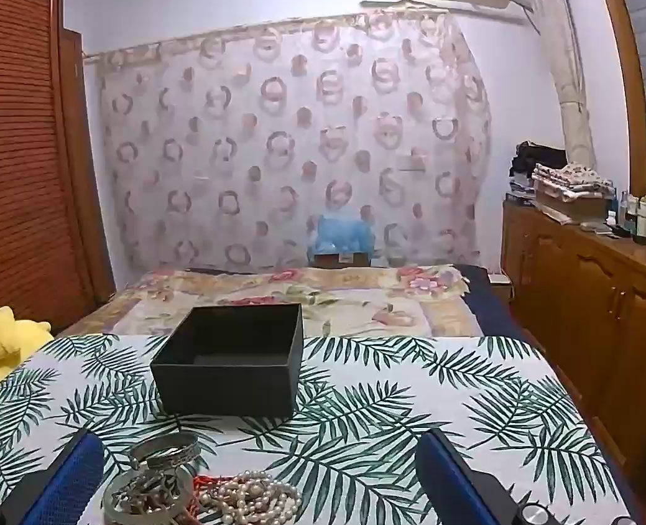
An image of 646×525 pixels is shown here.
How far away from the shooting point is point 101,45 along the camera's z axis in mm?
1955

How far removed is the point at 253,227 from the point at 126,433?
200.1 cm

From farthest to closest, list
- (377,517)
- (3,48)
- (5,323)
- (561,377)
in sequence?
(561,377)
(3,48)
(5,323)
(377,517)

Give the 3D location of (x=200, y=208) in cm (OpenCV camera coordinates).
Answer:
(-72.4, -33.9, 222.3)

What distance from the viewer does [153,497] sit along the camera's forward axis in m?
0.211

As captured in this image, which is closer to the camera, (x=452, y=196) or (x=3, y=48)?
(x=3, y=48)

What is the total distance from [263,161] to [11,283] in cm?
152.4

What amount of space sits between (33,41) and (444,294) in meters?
1.808

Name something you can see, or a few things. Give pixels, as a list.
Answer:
- black box (230, 361)

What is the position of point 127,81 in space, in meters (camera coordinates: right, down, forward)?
(-1.154, -1.203, 2.013)

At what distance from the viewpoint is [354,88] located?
2.033m

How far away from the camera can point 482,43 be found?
1895mm

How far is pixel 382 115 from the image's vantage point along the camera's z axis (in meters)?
2.064

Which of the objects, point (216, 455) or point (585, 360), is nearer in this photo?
point (216, 455)

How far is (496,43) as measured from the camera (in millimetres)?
1881

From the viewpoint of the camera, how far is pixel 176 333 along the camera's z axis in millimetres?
371

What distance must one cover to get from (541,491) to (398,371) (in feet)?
0.656

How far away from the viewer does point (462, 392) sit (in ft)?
1.136
